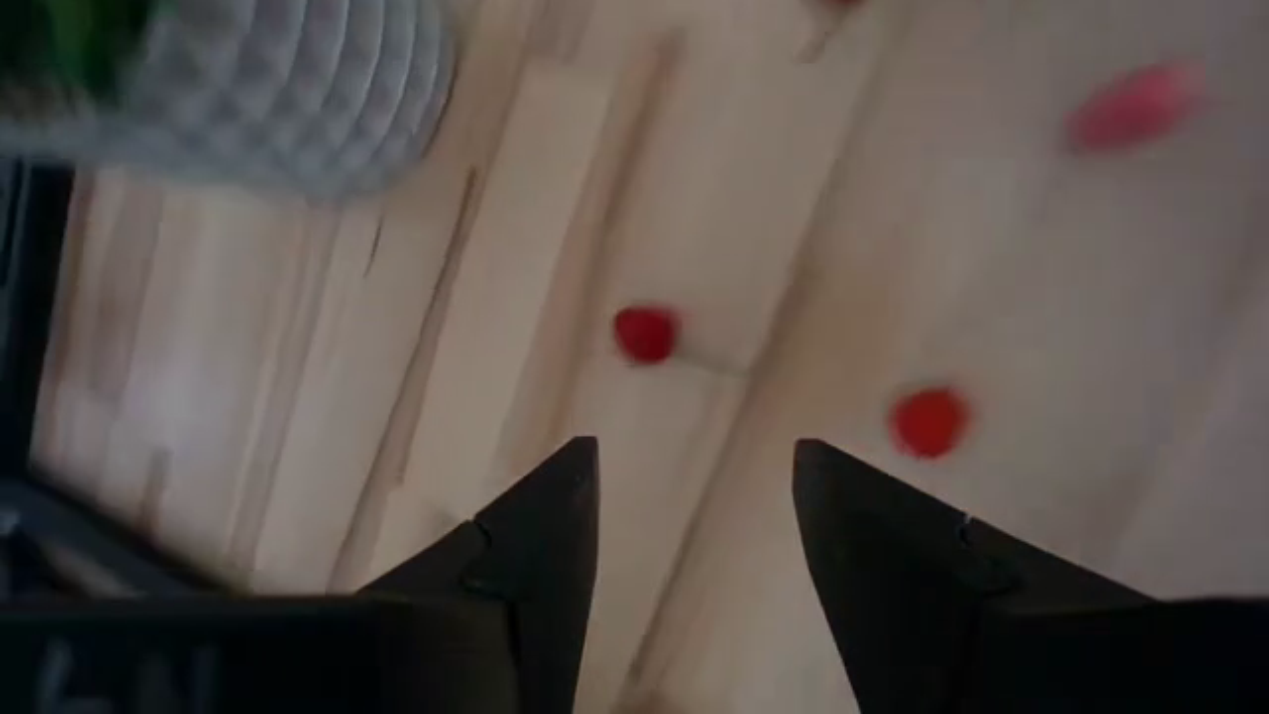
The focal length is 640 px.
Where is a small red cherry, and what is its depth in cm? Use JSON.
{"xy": [645, 324], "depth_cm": 25.7}
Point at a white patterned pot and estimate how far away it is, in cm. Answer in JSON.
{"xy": [284, 92], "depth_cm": 20.5}
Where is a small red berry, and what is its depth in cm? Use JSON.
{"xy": [1139, 108], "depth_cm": 19.2}
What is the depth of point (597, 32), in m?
0.257
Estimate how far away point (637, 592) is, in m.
0.276
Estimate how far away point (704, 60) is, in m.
0.246
